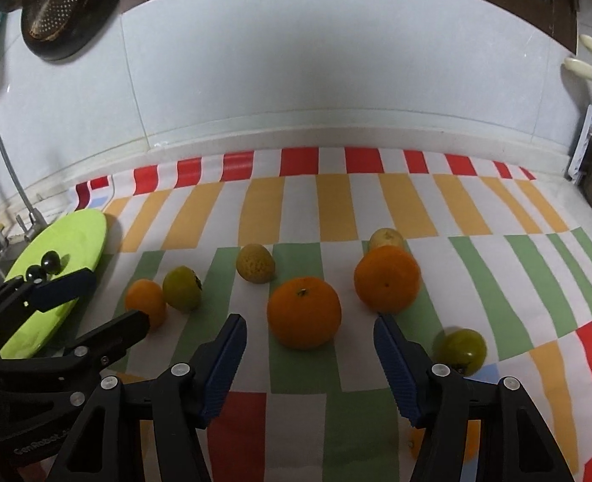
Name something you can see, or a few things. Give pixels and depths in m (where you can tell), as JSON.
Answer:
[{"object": "rough-skinned yellowish fruit", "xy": [256, 263], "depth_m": 0.166}, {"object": "large orange", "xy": [304, 313], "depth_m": 0.127}, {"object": "pale yellow fruit", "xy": [385, 236], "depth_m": 0.166}, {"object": "orange fruit", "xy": [469, 440]}, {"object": "shiny green fruit", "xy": [461, 349], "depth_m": 0.107}]

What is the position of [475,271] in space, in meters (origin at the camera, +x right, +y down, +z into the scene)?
(0.139, 0.023, 0.167)

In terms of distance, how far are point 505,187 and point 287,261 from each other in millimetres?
292

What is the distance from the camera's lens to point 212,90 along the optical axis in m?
0.26

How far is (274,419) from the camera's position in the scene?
4.37 inches

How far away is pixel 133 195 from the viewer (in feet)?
0.98

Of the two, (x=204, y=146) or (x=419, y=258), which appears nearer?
(x=419, y=258)

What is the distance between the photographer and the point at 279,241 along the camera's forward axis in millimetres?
209

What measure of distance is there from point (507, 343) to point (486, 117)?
31.1cm

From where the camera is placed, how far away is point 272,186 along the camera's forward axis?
0.885ft

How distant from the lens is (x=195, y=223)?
0.24 m

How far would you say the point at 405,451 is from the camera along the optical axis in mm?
89

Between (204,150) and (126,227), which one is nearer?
(126,227)

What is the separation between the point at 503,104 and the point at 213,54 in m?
0.39

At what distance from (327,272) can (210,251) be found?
9.7cm

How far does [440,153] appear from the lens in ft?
0.95

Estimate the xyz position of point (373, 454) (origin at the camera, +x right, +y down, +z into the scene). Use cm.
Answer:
(3.6, 10.4, 9.1)

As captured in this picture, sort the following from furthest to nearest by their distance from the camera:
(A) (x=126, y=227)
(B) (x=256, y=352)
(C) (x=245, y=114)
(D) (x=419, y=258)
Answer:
(C) (x=245, y=114), (A) (x=126, y=227), (D) (x=419, y=258), (B) (x=256, y=352)
